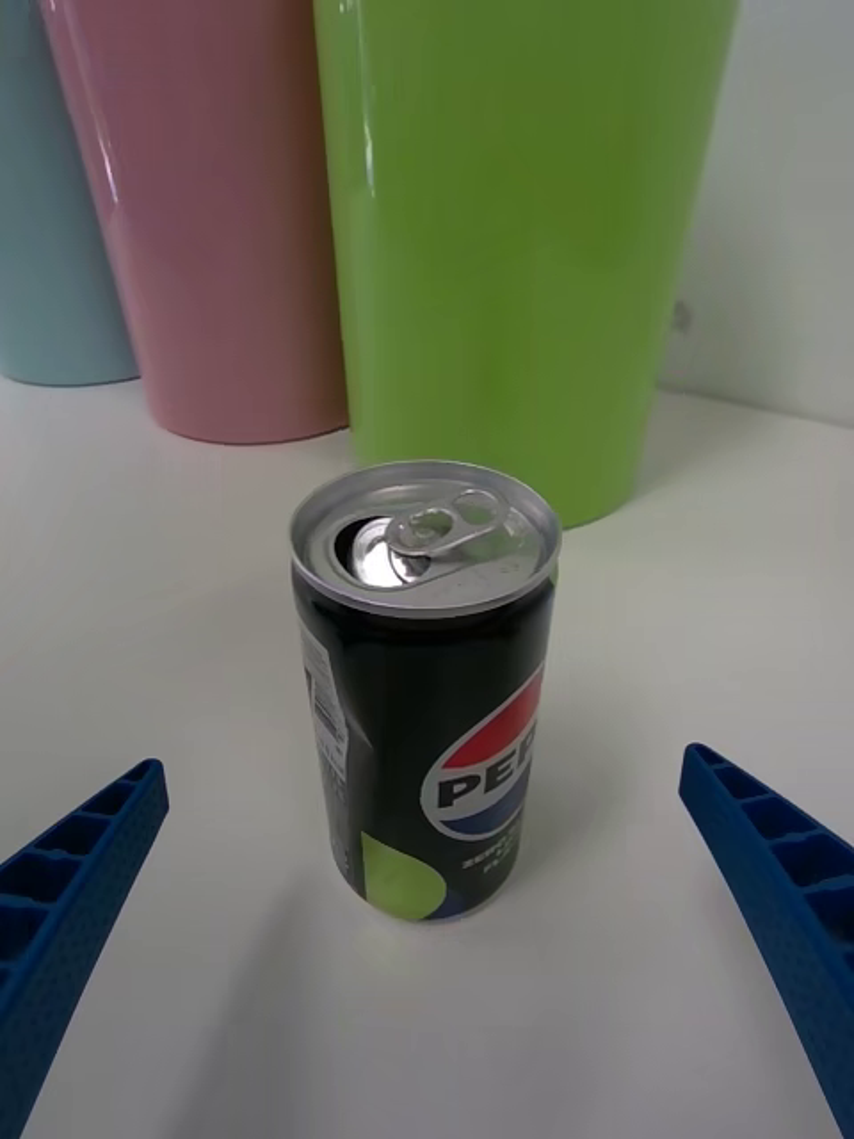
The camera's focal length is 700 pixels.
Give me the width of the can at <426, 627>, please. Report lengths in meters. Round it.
0.05 m
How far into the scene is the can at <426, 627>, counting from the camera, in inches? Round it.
5 in
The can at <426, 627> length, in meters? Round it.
0.11 m
